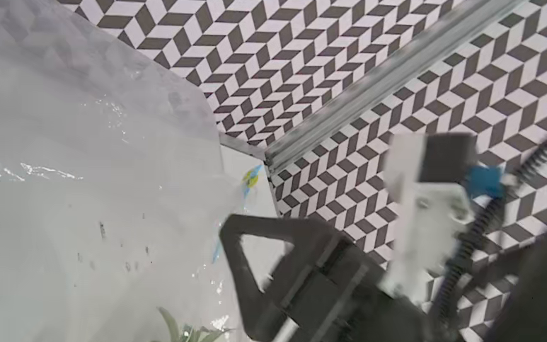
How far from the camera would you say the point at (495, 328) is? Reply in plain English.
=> 19.2 centimetres.
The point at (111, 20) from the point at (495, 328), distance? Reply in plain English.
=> Around 49.1 centimetres, point to point.
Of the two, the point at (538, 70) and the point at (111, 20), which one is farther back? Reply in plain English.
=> The point at (538, 70) is the more distant one.
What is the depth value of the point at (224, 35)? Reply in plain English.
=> The depth is 61.6 centimetres.
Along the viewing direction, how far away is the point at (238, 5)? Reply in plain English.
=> 58.4 centimetres from the camera.
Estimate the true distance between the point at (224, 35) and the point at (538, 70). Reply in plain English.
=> Around 39.6 centimetres, point to point.
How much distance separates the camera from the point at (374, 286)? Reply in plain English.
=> It's about 23.9 centimetres away.
